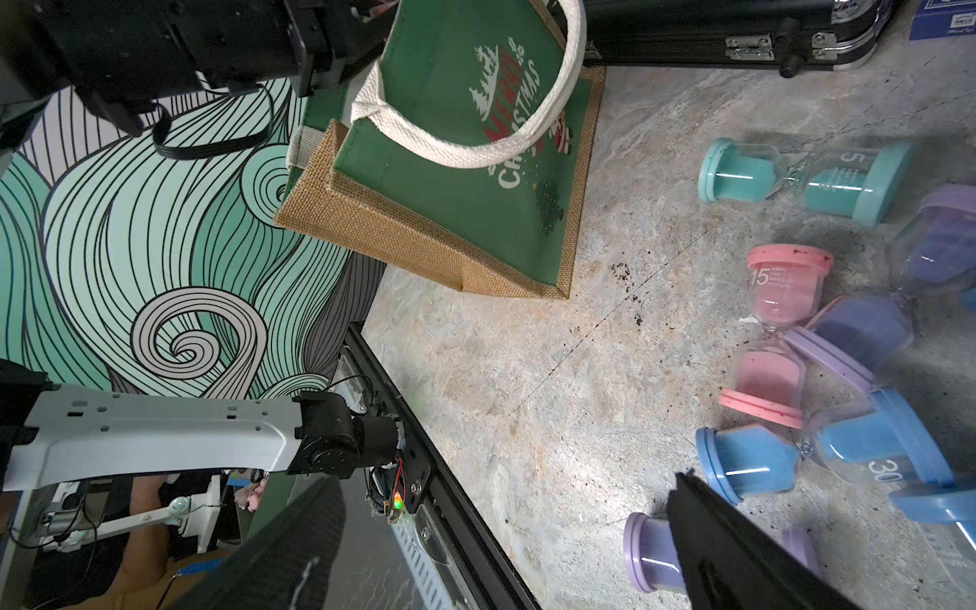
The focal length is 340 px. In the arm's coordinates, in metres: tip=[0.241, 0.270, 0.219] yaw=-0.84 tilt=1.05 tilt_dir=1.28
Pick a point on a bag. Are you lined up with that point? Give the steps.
Bag: pixel (483, 230)
Spot straight below the gripper: (707, 466)
Gap right in the picture ≈ -0.107 m
Gap up in the picture ≈ 0.171 m
Picture right, in the arm's axes = (cos(yaw), sin(yaw)) = (cos(-0.84), sin(-0.84)) = (0.667, -0.745)
Picture up, in the arm's axes = (-sin(yaw), cos(yaw)) = (0.745, 0.667)
Move = gap right × picture right + gap up × picture up = -0.107 × (0.667, -0.745) + 0.171 × (0.745, 0.667) = (0.056, 0.194) m
Target = tip + move = (0.241, 0.270) + (0.056, 0.194) = (0.297, 0.464) m
Length of the move = √(0.056² + 0.194²) = 0.202 m
Lined up (within 0.02 m)? 0.202 ≥ 0.02, so no
